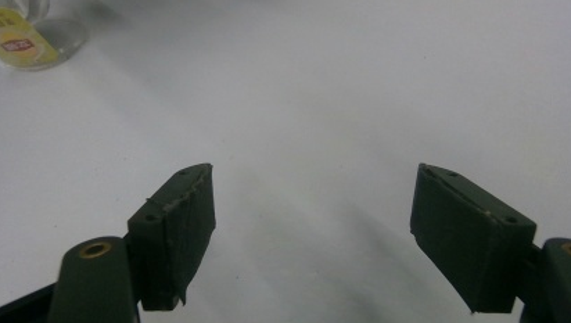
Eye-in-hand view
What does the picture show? It shows two dark gripper fingers above a mostly empty white surface, with a clear container bearing a yellow label in the top left corner.
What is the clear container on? It is on the white surface.
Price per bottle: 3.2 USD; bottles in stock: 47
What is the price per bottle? 3.2 USD
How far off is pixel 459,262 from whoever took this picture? 2.9 inches
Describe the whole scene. A plain white surface with a few soft shadows fills most of the view. Two dark, blocky gripper fingers come in from the lower left and lower right, with open space between them. A clear container with a yellow label is partly visible at the top left.
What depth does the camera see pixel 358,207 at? 5.1 inches
